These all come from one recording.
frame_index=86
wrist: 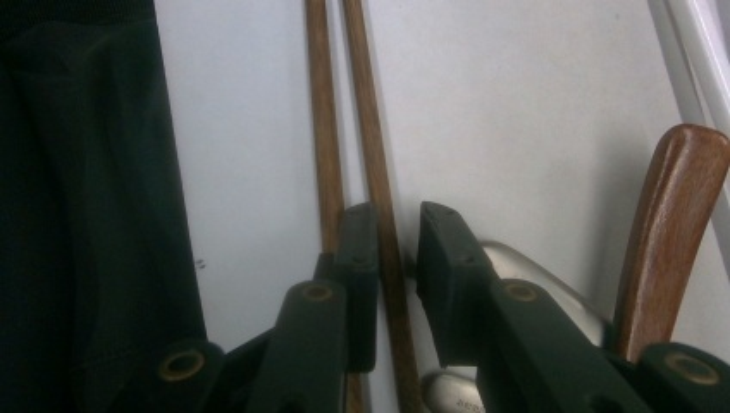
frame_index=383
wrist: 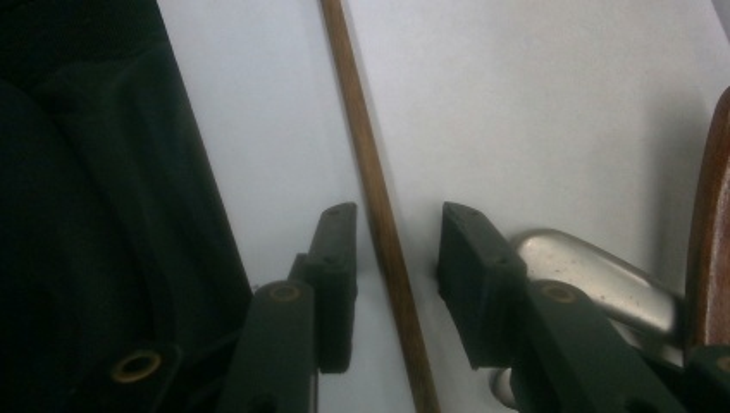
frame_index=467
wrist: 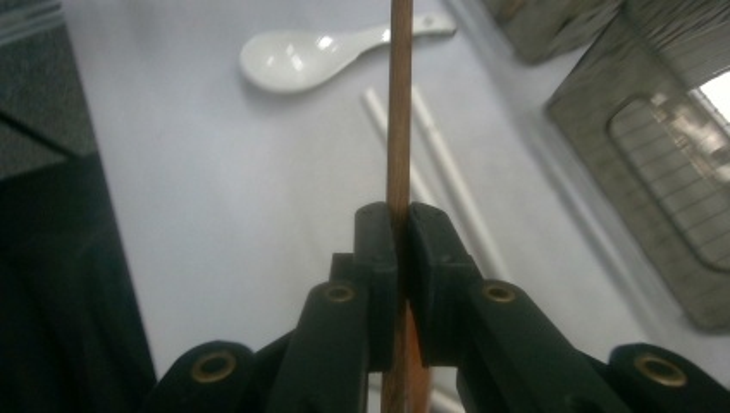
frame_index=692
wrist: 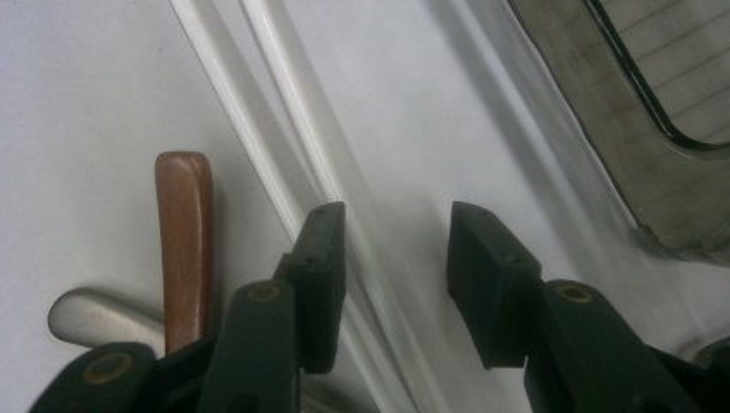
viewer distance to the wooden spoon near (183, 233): 105 mm.
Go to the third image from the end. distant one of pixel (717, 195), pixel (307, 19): Pixel (307, 19).
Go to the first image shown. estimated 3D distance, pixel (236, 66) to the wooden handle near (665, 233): 130 mm.
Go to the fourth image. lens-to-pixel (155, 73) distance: 126 mm.
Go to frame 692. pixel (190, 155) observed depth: 104 mm.
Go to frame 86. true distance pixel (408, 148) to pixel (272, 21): 59 mm.
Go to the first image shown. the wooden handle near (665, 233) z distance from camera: 95 mm.
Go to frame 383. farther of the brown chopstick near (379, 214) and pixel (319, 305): The brown chopstick near (379, 214).
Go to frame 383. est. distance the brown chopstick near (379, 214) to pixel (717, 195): 84 mm.
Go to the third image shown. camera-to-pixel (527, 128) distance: 222 mm.
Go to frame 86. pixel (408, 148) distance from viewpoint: 115 mm.
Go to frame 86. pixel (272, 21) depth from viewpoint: 118 mm.
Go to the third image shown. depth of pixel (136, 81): 230 mm.
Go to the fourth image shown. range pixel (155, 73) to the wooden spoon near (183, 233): 60 mm.
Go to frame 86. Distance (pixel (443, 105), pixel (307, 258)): 63 mm.
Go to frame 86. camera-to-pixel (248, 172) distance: 115 mm.
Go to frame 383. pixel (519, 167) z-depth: 110 mm.
